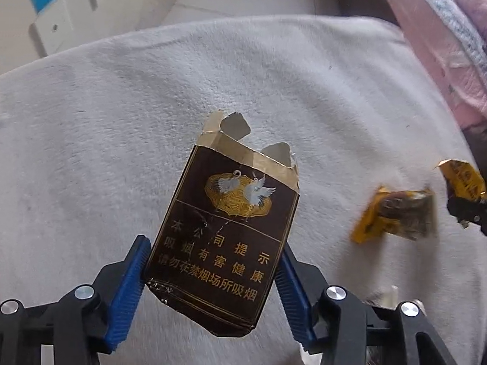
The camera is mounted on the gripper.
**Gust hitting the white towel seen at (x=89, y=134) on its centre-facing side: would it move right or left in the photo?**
left

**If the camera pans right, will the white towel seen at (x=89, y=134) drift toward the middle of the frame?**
no

